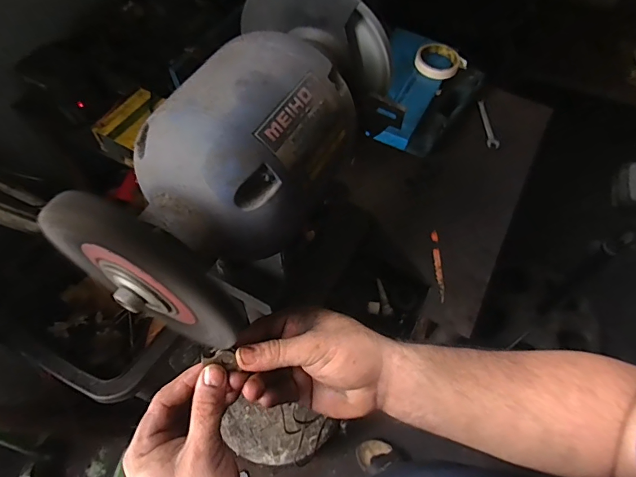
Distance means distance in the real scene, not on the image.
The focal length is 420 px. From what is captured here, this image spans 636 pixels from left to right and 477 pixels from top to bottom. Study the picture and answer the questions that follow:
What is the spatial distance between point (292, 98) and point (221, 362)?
0.20 m

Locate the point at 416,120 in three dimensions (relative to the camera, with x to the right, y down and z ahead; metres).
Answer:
(0.192, -0.228, 0.822)

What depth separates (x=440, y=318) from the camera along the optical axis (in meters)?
0.73

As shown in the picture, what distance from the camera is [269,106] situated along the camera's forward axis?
29.1cm

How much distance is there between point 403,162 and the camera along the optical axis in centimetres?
86.9

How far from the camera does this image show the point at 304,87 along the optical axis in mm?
310

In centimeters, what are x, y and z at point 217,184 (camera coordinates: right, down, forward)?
(-6.5, -3.5, 27.5)

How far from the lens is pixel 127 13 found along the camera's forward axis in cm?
99.3

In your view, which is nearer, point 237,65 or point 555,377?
point 237,65

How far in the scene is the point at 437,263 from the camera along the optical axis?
768 millimetres

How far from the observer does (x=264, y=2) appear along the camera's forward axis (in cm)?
38.8

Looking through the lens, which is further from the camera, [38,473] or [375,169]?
[38,473]

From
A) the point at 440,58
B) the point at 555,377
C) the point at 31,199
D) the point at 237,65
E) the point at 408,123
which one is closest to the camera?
the point at 237,65

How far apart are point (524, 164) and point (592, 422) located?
0.67 metres

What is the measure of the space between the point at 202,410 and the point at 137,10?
101.8 cm

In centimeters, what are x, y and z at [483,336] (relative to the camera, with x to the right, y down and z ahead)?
(60.6, 35.8, 155.2)

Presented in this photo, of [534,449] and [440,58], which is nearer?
[534,449]

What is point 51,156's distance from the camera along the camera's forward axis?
1.08 metres

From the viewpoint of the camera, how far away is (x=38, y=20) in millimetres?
924

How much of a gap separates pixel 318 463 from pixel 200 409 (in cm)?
118.3

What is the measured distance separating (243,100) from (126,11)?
0.92 metres

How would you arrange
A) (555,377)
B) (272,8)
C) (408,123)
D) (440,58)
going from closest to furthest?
(555,377) → (272,8) → (408,123) → (440,58)

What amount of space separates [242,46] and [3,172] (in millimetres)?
947
